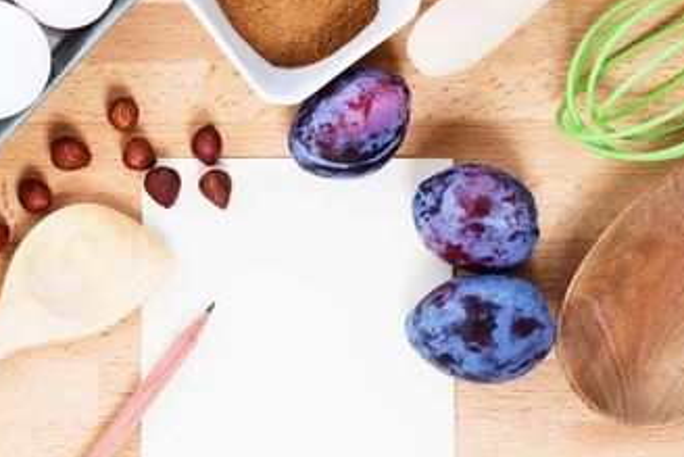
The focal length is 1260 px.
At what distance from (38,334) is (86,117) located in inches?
4.6

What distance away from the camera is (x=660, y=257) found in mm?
669

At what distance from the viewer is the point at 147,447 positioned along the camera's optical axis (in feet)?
2.21

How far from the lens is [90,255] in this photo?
648mm

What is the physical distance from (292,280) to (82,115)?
14 centimetres

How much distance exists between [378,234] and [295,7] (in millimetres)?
136

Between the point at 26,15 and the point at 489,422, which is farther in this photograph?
the point at 489,422

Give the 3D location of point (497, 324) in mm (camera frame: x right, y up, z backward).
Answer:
(77, -48, -633)

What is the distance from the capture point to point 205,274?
2.22 feet

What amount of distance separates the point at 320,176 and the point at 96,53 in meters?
0.13

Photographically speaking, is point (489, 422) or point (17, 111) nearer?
point (17, 111)

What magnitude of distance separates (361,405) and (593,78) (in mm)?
214

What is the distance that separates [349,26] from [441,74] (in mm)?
54

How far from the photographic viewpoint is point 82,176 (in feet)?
2.17

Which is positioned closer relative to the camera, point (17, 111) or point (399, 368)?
point (17, 111)

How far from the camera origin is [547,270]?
69cm

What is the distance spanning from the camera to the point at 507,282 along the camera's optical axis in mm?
645

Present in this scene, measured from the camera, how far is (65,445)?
2.20 ft

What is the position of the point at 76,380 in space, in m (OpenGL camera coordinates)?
(-0.14, -0.08, -0.67)

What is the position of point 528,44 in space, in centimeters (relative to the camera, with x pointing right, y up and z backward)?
(10, 10, -68)

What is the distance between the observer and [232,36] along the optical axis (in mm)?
628
